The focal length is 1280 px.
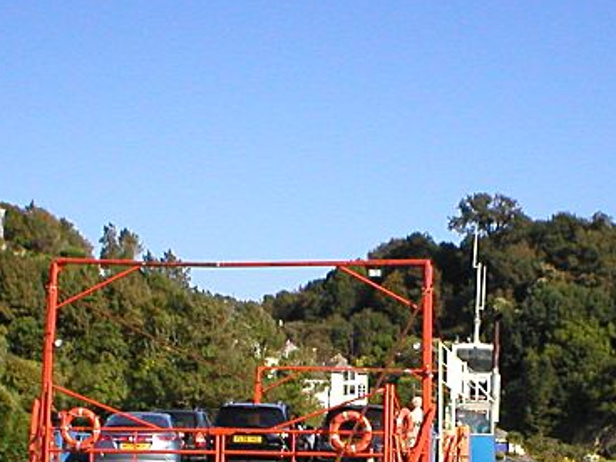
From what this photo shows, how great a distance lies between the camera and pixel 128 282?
70.2m

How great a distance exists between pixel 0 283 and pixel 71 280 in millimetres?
4087

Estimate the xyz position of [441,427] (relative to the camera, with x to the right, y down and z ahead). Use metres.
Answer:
(2.88, 4.27, 27.57)

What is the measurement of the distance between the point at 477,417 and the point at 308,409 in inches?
948

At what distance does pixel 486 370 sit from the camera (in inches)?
1753

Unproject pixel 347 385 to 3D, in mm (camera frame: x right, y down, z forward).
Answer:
(2273, 8982, 74145)

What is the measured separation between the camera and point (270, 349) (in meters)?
70.8

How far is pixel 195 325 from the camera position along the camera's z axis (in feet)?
217

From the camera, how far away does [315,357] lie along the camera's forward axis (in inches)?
3067

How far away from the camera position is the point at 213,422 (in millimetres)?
27633

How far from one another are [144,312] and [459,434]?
137 ft

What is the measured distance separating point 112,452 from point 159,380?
43052 mm

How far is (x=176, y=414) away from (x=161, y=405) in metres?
37.5

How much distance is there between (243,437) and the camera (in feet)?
75.3

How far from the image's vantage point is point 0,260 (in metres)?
70.9

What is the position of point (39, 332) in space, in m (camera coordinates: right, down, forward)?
(-13.88, 5.30, 67.62)

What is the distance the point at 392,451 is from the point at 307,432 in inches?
63.7

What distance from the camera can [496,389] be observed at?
4283cm
